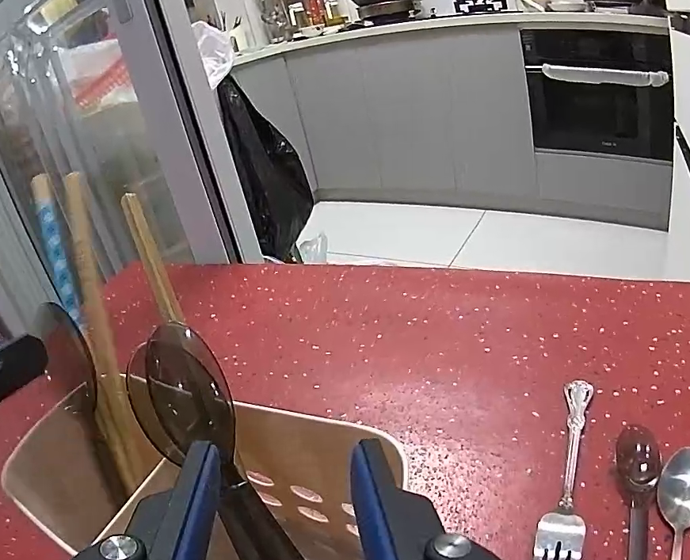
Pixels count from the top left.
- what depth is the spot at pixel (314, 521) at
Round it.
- ~0.19 m
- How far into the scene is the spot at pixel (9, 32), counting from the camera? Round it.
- ~0.62 m
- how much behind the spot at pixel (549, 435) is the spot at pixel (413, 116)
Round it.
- ~1.64 m
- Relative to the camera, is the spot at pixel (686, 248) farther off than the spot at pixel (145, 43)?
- yes
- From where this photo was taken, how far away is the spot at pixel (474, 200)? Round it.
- ~1.97 m
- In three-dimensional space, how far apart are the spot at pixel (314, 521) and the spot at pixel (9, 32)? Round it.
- ~0.90 m
